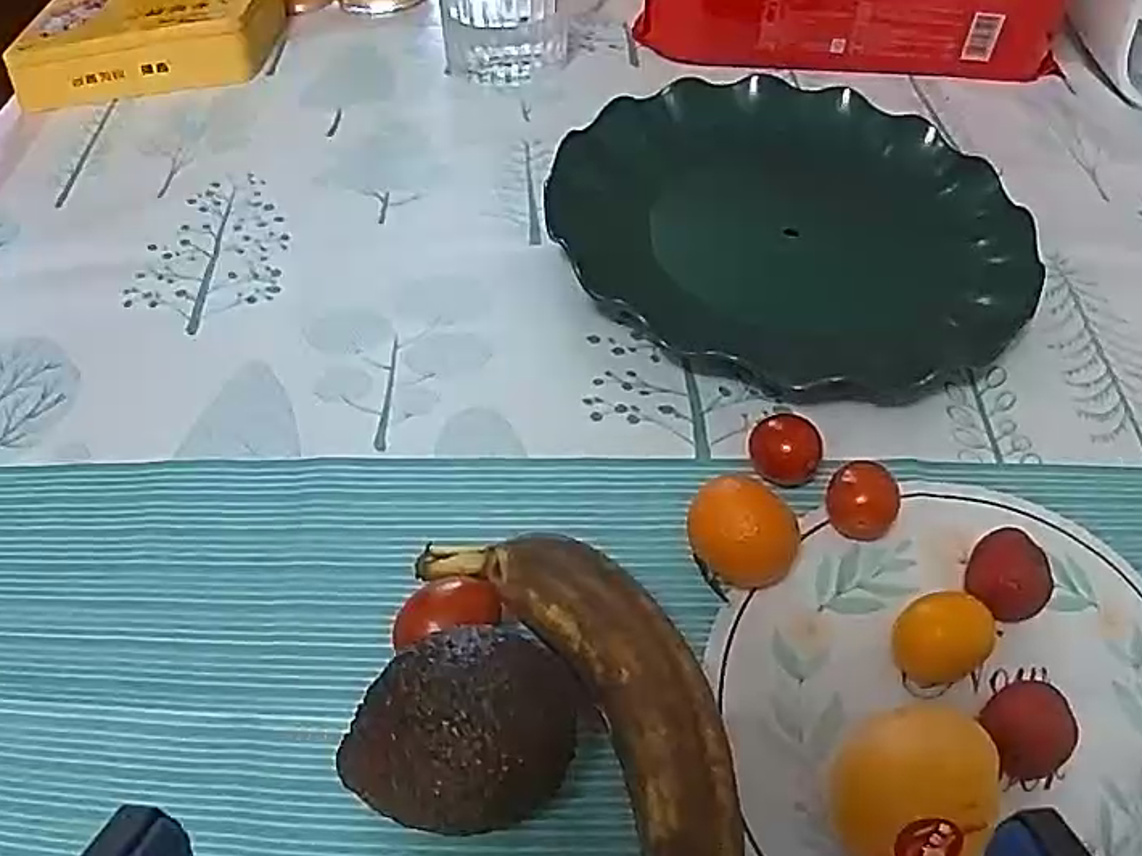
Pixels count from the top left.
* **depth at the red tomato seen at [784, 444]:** 367 millimetres.
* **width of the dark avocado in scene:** 60 millimetres.
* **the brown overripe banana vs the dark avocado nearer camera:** The dark avocado.
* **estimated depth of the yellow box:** 536 millimetres.
